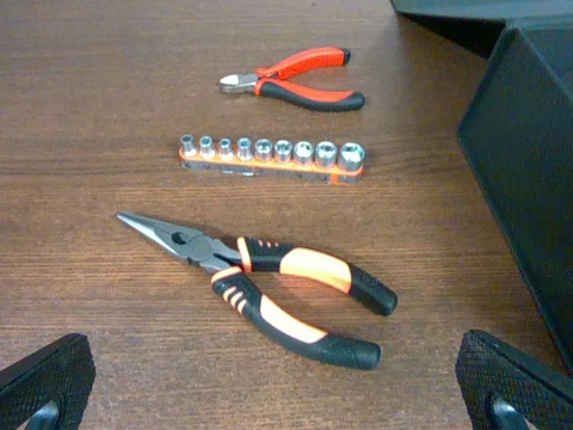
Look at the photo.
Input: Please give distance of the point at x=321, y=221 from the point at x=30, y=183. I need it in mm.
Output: 197 millimeters.
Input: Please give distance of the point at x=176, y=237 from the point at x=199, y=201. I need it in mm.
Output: 35 millimeters.
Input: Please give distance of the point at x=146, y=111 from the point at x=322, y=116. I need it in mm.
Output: 136 millimeters.
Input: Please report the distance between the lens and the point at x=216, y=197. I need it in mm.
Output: 252 millimeters.
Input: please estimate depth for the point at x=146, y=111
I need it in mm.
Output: 296 millimeters.
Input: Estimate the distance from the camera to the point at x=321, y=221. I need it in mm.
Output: 242 millimeters.
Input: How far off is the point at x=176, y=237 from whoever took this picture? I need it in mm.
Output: 223 millimeters.
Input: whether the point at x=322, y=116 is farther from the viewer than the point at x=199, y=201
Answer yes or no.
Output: Yes.
